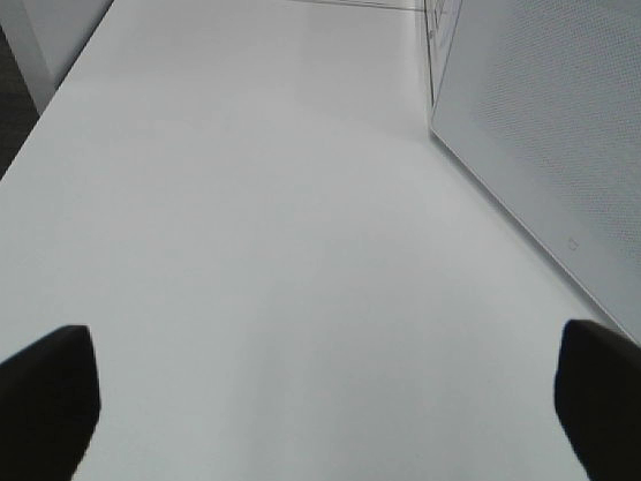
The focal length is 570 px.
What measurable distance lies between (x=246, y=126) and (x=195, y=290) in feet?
0.61

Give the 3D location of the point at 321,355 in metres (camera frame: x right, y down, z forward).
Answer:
(0.000, 0.076, 0.382)

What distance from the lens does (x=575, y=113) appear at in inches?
14.65

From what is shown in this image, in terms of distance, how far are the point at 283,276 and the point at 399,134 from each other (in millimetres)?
194

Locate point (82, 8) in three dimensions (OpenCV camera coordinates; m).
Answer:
(-0.267, -0.260, 0.637)

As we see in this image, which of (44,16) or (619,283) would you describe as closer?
(619,283)

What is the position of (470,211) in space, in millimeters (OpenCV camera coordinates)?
(124, -24, 469)

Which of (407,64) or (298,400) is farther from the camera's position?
(407,64)

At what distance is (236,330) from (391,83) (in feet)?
1.05

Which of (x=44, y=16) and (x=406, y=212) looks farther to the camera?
(x=44, y=16)

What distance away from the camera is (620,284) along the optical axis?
1.257ft

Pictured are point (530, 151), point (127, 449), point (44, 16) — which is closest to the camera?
point (127, 449)

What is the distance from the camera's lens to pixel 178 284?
0.42 m

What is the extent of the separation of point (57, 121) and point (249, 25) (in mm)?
241

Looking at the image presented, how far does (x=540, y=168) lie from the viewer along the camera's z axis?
42.0cm

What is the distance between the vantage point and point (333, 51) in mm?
616

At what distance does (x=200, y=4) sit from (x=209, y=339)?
45.5 cm

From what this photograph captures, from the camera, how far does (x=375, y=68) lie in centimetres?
59.7

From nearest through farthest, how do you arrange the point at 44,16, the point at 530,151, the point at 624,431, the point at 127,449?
the point at 624,431
the point at 127,449
the point at 530,151
the point at 44,16

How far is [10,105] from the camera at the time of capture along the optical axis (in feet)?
6.08

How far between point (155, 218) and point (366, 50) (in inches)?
12.24

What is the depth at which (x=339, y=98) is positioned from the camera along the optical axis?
562 mm

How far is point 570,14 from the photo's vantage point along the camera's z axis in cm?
35.5
